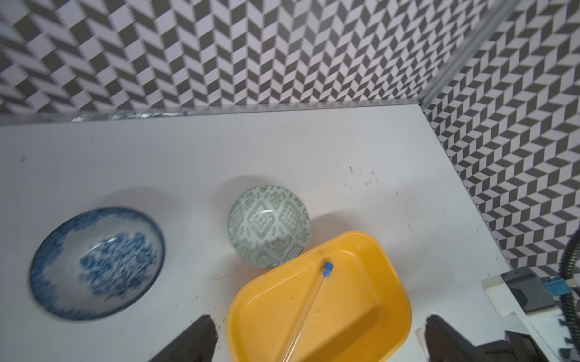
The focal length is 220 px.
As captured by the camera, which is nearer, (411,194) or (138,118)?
(138,118)

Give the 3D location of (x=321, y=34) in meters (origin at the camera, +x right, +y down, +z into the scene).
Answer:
(0.062, -0.256, 0.421)

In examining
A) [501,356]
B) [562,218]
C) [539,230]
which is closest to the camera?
[501,356]

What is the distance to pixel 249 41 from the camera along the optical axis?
0.392 m

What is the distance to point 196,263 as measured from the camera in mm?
321

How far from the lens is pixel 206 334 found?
8.1cm

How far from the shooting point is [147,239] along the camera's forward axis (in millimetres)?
298

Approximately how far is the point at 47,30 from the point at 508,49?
32.08 inches

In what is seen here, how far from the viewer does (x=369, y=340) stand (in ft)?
1.022

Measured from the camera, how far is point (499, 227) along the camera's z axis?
0.511 meters

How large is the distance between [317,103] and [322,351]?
0.476 meters

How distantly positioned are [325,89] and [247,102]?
0.188 meters

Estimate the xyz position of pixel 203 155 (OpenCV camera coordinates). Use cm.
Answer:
(-15.4, -4.1, 40.6)

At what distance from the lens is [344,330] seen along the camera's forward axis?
0.319 m

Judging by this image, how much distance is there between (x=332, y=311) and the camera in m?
0.328

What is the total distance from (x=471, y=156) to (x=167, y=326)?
0.750 metres

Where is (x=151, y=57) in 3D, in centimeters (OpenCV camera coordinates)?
(-21.3, -17.8, 36.7)

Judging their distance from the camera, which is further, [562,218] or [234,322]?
[562,218]

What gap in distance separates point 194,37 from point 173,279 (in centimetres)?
34.3

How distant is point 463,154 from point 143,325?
77.4 cm

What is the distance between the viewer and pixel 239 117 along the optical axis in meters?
0.463

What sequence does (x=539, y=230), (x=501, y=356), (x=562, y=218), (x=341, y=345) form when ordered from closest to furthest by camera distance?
(x=501, y=356) → (x=341, y=345) → (x=562, y=218) → (x=539, y=230)

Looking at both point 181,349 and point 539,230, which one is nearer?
point 181,349
